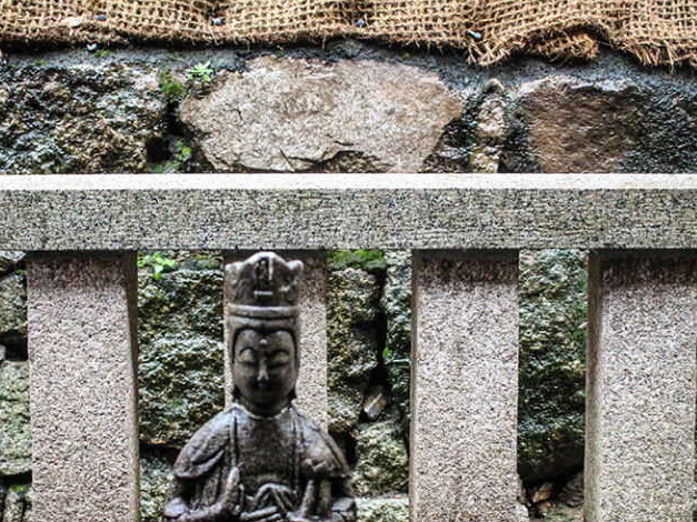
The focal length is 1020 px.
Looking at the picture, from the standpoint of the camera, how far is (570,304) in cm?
280

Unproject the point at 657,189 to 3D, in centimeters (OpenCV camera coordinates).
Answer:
(66, -15, 221)

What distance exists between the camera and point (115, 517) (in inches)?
88.2

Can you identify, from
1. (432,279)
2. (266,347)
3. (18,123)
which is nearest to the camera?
(266,347)

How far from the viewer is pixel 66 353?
2206mm

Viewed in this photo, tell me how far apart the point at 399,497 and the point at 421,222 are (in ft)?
3.13

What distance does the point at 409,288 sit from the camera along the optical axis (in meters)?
2.77

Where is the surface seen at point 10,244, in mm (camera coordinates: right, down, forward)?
(-721, -35, 2137)

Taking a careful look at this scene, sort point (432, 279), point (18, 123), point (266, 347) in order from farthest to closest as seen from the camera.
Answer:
point (18, 123) > point (432, 279) > point (266, 347)

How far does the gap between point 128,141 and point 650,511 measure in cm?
161

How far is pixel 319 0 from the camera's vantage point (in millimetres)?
2798

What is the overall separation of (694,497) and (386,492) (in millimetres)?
788

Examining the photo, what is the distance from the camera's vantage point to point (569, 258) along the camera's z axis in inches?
110

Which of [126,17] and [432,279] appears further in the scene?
[126,17]

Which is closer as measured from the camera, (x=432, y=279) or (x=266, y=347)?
(x=266, y=347)

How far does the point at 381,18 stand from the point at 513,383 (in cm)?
112

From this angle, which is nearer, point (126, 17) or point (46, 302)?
point (46, 302)

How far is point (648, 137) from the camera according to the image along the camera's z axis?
2.82 m

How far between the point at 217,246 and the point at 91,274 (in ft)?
0.95

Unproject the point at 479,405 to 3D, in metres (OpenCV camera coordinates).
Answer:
(0.29, 0.32, 2.26)

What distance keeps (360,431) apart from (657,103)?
3.92ft

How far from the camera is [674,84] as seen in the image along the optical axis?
9.24 feet

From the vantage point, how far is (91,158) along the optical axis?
2742 millimetres
